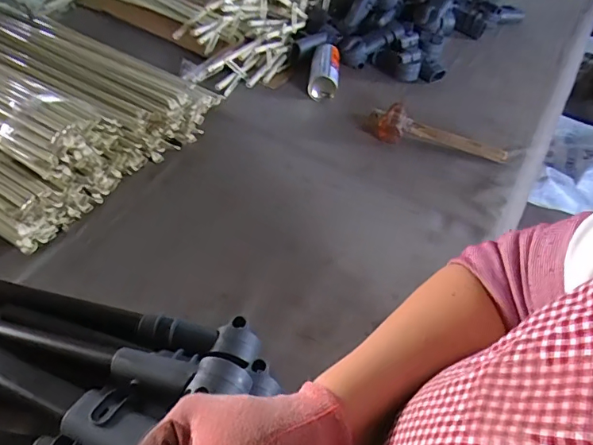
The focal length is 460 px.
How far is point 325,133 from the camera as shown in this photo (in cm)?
98.9

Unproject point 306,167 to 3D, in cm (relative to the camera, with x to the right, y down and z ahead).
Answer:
(1.9, -10.7, 89.4)

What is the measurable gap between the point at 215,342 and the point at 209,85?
64.6 centimetres

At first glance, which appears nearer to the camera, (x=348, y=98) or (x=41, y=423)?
(x=41, y=423)

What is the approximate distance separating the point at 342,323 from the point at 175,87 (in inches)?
23.42

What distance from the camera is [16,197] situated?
0.724 m

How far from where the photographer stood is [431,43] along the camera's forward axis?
1.225 metres

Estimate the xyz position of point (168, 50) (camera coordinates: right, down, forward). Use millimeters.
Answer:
(-329, -443, 1196)

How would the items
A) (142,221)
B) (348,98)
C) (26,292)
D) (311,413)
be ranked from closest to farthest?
(311,413) < (26,292) < (142,221) < (348,98)

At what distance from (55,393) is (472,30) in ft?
4.619

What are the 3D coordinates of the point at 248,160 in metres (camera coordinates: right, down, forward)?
(-0.093, -0.118, 0.887)

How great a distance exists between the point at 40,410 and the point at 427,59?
1.111 metres

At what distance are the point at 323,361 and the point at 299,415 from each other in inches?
16.32

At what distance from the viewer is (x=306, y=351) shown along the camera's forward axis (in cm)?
67.4

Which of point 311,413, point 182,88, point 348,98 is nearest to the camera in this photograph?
point 311,413

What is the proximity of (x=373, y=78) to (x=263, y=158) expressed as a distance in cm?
45.6

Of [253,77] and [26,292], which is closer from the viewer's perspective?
[26,292]

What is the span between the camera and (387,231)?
0.820 meters

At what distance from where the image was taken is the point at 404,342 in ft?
1.022

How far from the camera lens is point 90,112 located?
79.7 centimetres

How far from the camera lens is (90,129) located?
76.7 centimetres

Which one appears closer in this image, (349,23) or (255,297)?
(255,297)

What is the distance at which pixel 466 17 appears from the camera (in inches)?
53.50
